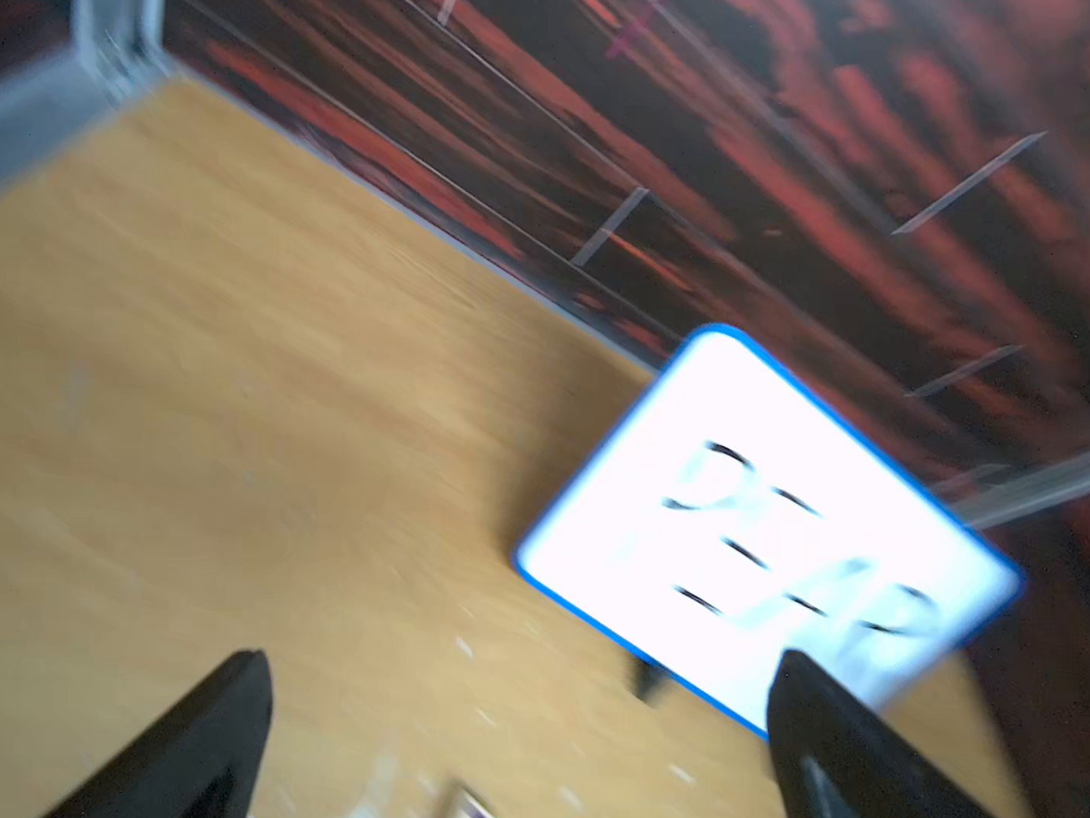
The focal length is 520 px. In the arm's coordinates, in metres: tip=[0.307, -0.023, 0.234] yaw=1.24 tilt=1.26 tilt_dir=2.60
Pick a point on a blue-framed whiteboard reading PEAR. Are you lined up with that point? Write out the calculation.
Blue-framed whiteboard reading PEAR: pixel (737, 537)
Going straight down, the gripper lands at: (220, 790)
Offset right in the image ≈ 0.253 m
Offset up in the image ≈ 0.130 m
Image right, in the arm's axes = (cos(yaw), sin(yaw)) = (cos(1.24), sin(1.24)) = (0.325, 0.946)
Image up, in the arm's axes = (-sin(yaw), cos(yaw)) = (-0.946, 0.325)
Move = offset right × image right + offset up × image up = 0.253 × (0.325, 0.946) + 0.130 × (-0.946, 0.325) = (-0.041, 0.282) m
Target = tip + move = (0.307, -0.023) + (-0.041, 0.282) = (0.266, 0.259) m
Length of the move = √((-0.041)² + 0.282²) = 0.285 m
Lined up (within 0.02 m)? 0.285 ≥ 0.02, so no
